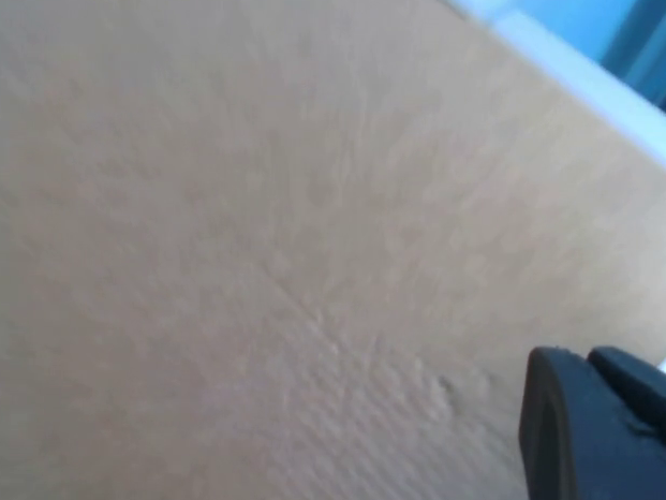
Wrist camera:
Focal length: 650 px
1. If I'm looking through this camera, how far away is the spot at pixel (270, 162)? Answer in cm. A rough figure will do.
~21 cm
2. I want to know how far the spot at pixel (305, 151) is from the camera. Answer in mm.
~219 mm
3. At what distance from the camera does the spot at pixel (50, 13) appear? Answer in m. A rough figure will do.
~0.23 m
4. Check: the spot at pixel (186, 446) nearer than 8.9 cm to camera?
No
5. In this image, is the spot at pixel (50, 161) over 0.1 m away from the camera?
Yes
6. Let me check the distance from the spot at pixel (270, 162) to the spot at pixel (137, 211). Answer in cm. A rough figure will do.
~5 cm
